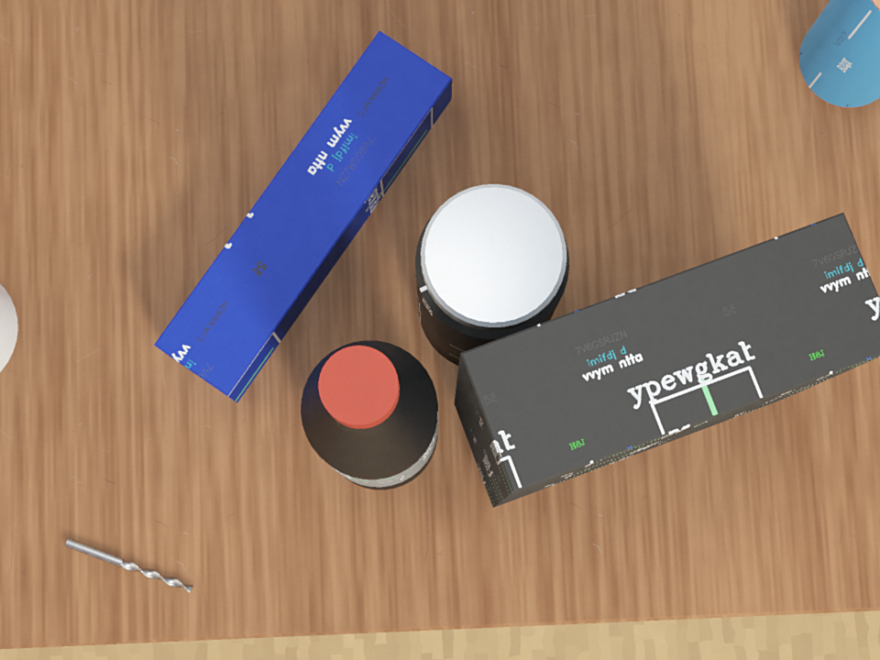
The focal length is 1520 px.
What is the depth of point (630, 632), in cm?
160.6
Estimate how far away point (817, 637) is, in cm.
160.6
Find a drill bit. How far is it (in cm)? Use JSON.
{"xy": [124, 564], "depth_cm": 78.4}
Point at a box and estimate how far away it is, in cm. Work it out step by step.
Pixel: (307, 216)
Endpoints: (195, 374), (419, 56)
Span in the image = √((419 − 195)² + (374 − 56)²) = 389 px
Real span ≈ 20.0 cm
Depth = focal length × real span ÷ span in the image = 1520 × 20.0 ÷ 389 = 78.1 cm
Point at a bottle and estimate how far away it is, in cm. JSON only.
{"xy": [371, 413], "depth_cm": 56.8}
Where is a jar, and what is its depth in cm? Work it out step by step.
Pixel: (488, 268)
Endpoints: (418, 298), (560, 229)
Span in the image = √((560 − 418)² + (298 − 229)²) = 158 px
Real span ≈ 7.1 cm
Depth = focal length × real span ÷ span in the image = 1520 × 7.1 ÷ 158 = 68.3 cm
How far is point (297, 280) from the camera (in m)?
0.771
